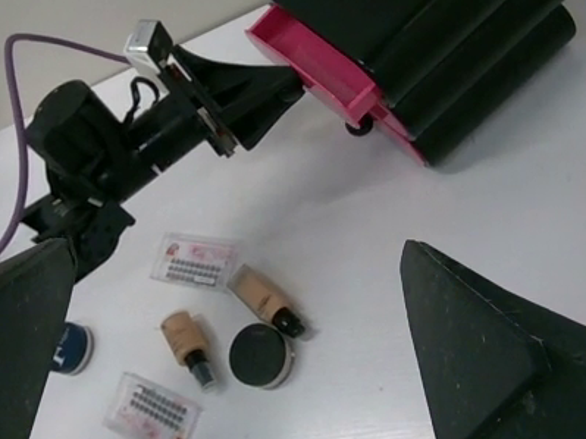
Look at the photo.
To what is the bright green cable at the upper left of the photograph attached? The cable is purple, not green; it runs to the robotic arm.
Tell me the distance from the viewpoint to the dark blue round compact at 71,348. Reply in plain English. Looking through the camera, the dark blue round compact at 71,348 is about 0.712 m away.
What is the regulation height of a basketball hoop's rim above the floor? 10 feet (about 3.05 metres).
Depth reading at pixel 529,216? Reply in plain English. Along the camera's viewing axis, pixel 529,216 is 0.541 m out.
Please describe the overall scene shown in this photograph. A black robotic arm with a purple cable reaches across a white surface and grips the edge of a pink drawer in a dark, ridged unit. Several cosmetic-looking items, including two bottles of beige liquid, round containers and clear packs holding rows of small dark pieces, lie on the surface below it. Dark gripper fingers intrude at the left and right edges of the view.
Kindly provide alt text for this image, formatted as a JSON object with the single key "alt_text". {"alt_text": "A black robot arm grasping a pink drawer above a white table scattered with cosmetic items"}
